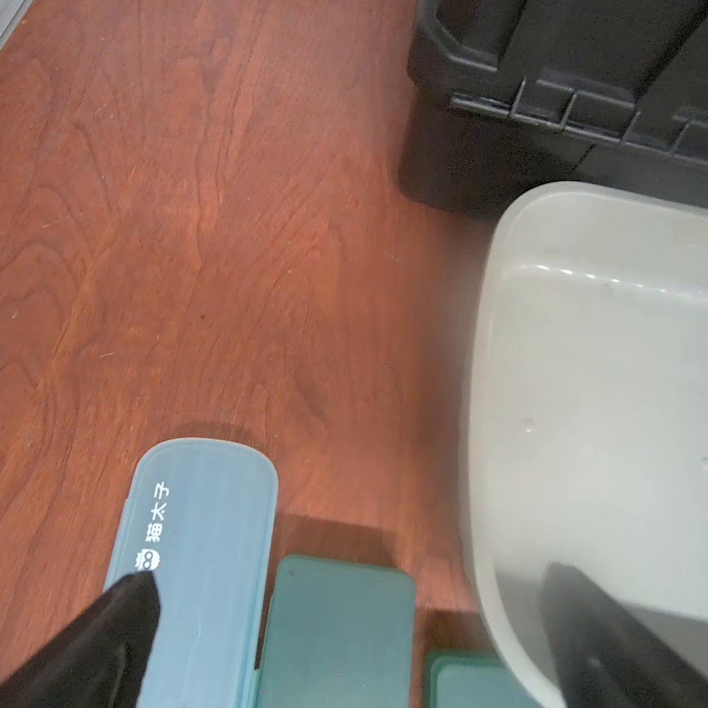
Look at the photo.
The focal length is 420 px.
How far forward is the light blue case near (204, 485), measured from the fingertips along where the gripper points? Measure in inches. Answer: 3.9
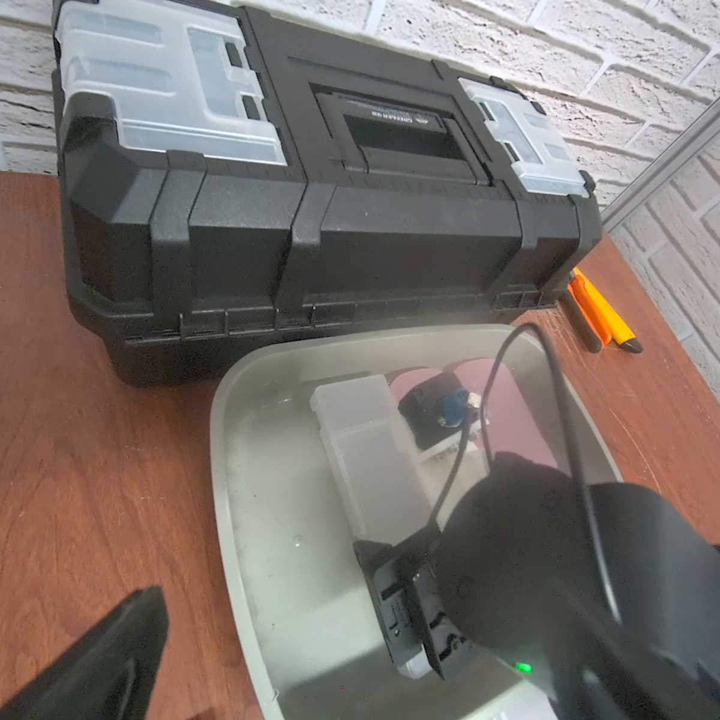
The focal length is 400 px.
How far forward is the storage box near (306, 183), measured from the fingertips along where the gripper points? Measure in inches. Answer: 7.1
